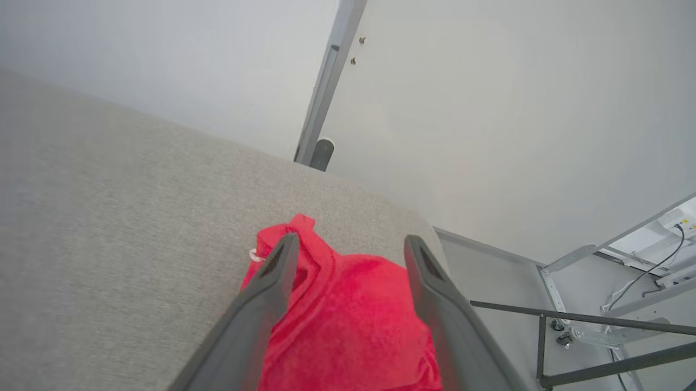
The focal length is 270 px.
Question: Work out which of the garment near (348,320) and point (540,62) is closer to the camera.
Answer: Going with the garment near (348,320).

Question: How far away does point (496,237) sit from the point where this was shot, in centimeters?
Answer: That's 94.6cm.

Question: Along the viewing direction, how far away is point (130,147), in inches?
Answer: It's 11.7in away.

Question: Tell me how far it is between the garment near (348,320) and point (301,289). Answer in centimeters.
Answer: roughly 5.6cm

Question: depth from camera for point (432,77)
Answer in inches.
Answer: I'd say 21.3in.

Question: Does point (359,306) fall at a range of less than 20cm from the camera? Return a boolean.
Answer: false

